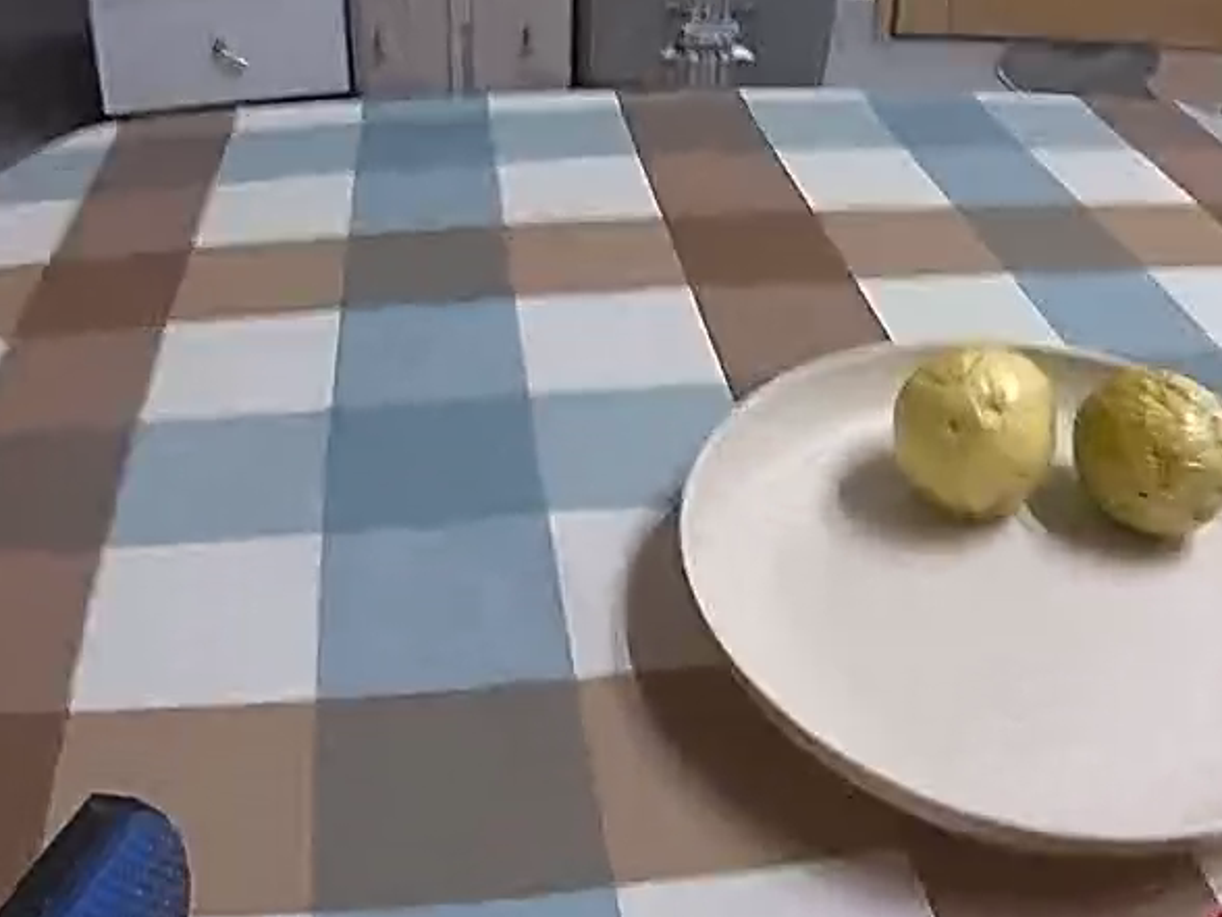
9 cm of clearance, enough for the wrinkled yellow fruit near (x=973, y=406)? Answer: yes
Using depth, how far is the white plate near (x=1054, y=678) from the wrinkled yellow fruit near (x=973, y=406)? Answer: approx. 7.8 cm
